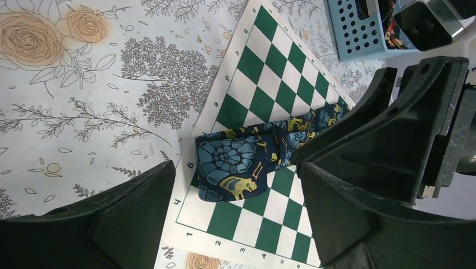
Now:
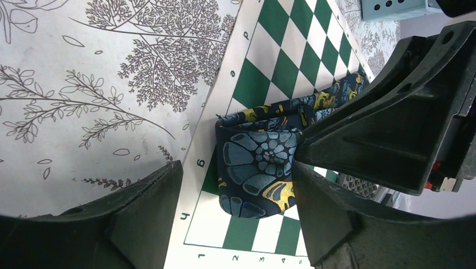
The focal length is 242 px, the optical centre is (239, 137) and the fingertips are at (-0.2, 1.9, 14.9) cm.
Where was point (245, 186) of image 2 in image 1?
[208, 178]
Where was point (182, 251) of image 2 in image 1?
[174, 228]
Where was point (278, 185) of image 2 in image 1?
[232, 179]
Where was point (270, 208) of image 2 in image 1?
[226, 195]
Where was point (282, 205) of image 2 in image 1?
[236, 194]
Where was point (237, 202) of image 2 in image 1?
[204, 189]
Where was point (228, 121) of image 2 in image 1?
[210, 137]
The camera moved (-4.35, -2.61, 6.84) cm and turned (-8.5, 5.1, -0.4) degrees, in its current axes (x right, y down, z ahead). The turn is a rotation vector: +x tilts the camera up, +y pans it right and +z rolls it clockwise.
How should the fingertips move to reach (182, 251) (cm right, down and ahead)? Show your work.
Match in image 1: (174, 228)
Lens distortion: small
Without the rotation = (174, 228) rotated by (8.5, -5.1, 0.4) degrees = (153, 190)
Disparity in y = 190 - 251 = -61 px
Pixels from centre = 190 - 137 = 53 px
Depth = (focal length * move down - pixels from centre * move ahead) / disparity = (242 * (-2.61) - 53 * 6.84) / (-61) = (-631.62 - 362.52) / (-61) = -994.14 / (-61) = 16.3 cm
Right of the camera = (x - centre x) * depth / focal length = (182 - 239) * 16.3 / 242 = -3.8 cm
Down from the camera = (y - centre y) * depth / focal length = (251 - 137) * 16.3 / 242 = 7.7 cm
From the fingertips = (right, down, depth) - fingertips = (-3.8, 7.7, 16.3) - (-0.2, 1.9, 14.9) = (-3.6, 5.8, 1.4) cm
Is that point where the fingertips would close? no
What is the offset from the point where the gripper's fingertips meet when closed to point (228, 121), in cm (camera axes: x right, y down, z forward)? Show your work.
Match in image 1: (210, 137)
Lens distortion: small
Without the rotation = (210, 137) rotated by (8.5, -5.1, 0.4) degrees = (187, 100)
Disparity in x = 187 - 228 = -41 px
Pixels from centre = 187 - 239 = -52 px
Depth = (focal length * move right - pixels from centre * move ahead) / disparity = (242 * (-4.35) - (-52) * 6.84) / (-41) = (-1052.7 - (-355.68)) / (-41) = -697.02 / (-41) = 17.0 cm
Right of the camera = (x - centre x) * depth / focal length = (228 - 239) * 17.0 / 242 = -0.8 cm
Down from the camera = (y - centre y) * depth / focal length = (121 - 137) * 17.0 / 242 = -1.1 cm
From the fingertips = (right, down, depth) - fingertips = (-0.8, -1.1, 17.0) - (-0.2, 1.9, 14.9) = (-0.6, -3.0, 2.1) cm
Is that point where the fingertips would close? no
